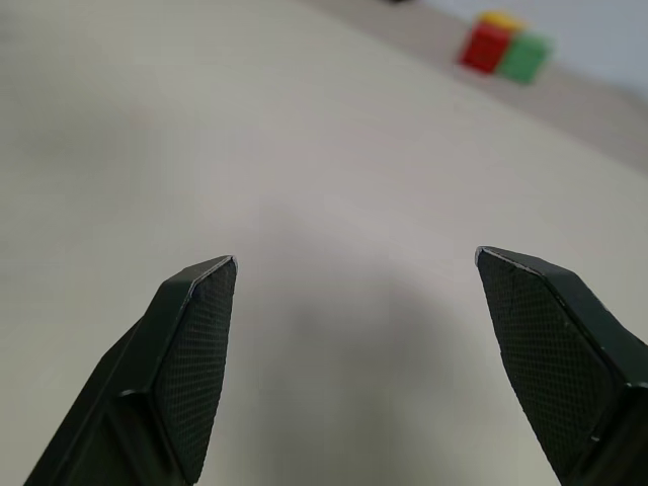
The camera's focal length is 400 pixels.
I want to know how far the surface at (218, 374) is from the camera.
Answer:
Roughly 8.3 centimetres from the viewpoint.
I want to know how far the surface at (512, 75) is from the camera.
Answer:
Roughly 42.4 centimetres from the viewpoint.
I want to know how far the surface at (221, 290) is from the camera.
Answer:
Roughly 9.0 centimetres from the viewpoint.
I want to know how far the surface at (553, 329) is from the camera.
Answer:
Roughly 6.9 centimetres from the viewpoint.
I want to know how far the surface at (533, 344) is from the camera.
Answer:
Roughly 7.5 centimetres from the viewpoint.
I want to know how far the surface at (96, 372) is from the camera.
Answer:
Roughly 6.1 centimetres from the viewpoint.
